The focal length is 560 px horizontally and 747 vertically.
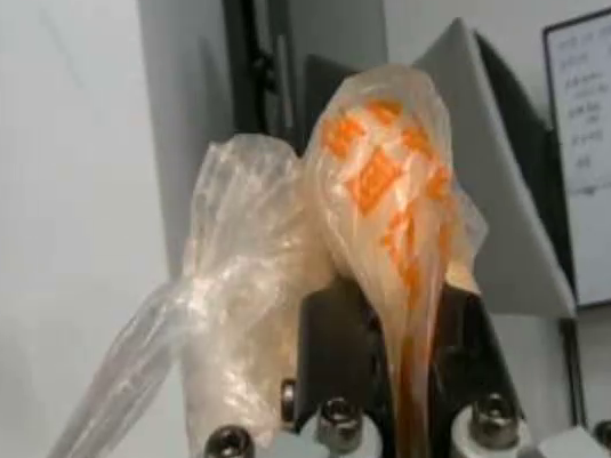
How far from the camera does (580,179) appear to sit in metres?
2.391

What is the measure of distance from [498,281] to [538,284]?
0.493 feet

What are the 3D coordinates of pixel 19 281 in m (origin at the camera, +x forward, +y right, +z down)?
(0.856, -0.431, 0.061)

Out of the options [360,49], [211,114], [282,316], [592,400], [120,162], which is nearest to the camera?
[282,316]

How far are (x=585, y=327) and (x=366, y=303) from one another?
275.3cm

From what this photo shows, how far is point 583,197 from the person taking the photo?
2397mm

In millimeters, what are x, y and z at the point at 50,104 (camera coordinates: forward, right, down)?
(830, -367, -134)

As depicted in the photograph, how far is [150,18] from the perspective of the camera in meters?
0.813

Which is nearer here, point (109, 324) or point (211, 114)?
point (109, 324)

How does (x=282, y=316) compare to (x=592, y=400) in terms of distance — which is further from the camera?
(x=592, y=400)

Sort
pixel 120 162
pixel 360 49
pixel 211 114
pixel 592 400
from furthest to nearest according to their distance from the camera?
1. pixel 592 400
2. pixel 360 49
3. pixel 211 114
4. pixel 120 162

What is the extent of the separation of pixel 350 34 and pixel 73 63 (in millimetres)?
466

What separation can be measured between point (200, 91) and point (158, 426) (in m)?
0.399

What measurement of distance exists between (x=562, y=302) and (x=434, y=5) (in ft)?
4.907

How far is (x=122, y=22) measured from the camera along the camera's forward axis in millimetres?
791

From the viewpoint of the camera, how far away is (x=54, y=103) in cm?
82.8

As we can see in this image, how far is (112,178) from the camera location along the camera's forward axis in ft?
2.637

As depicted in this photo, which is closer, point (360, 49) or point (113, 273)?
point (113, 273)

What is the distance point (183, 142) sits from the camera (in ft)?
2.791

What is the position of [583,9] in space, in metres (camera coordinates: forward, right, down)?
(2.476, 1.246, -0.737)

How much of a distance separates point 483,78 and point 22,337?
1.185 metres

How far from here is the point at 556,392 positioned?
2.581 meters

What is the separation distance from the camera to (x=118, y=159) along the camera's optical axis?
801 millimetres
